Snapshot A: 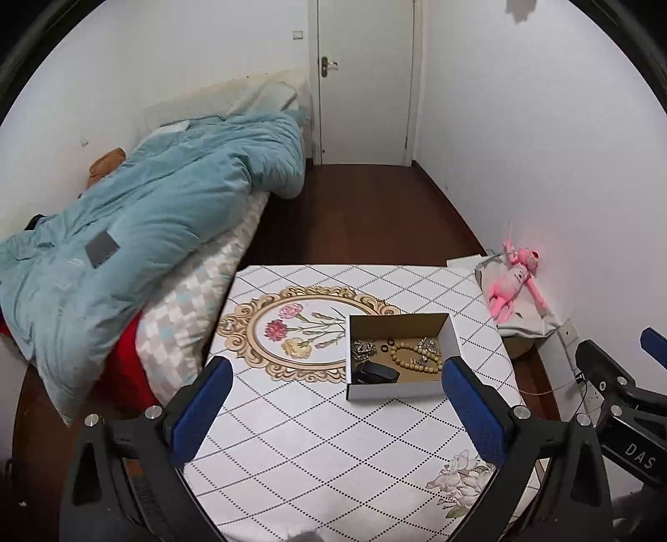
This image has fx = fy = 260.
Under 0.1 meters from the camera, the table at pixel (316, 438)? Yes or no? No
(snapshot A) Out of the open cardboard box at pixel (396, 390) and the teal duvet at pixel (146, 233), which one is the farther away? The teal duvet
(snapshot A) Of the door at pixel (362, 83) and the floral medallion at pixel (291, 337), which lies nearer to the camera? The floral medallion
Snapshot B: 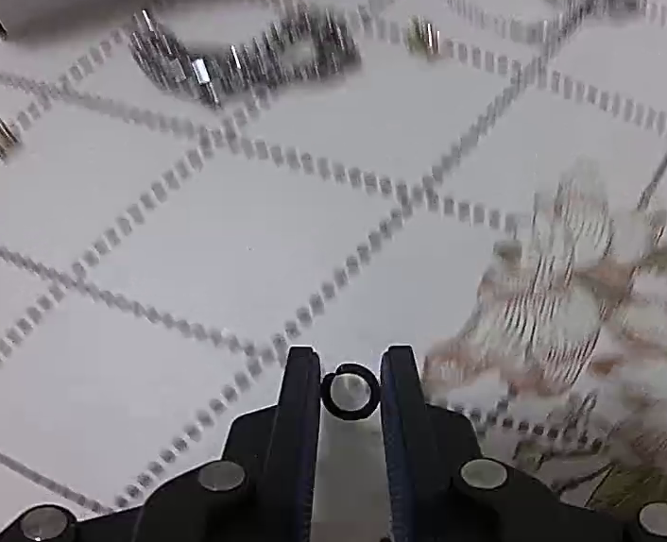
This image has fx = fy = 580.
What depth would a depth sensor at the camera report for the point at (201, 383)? 0.15 meters
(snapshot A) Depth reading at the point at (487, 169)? 1.05 meters
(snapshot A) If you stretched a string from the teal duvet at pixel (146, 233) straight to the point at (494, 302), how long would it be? 1.07 meters
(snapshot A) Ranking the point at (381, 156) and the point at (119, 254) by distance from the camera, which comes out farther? The point at (381, 156)
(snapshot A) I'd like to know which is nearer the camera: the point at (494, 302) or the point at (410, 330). The point at (410, 330)
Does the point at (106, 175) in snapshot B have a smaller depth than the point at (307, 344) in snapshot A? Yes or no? Yes
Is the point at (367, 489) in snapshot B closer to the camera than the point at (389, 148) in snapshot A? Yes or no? Yes
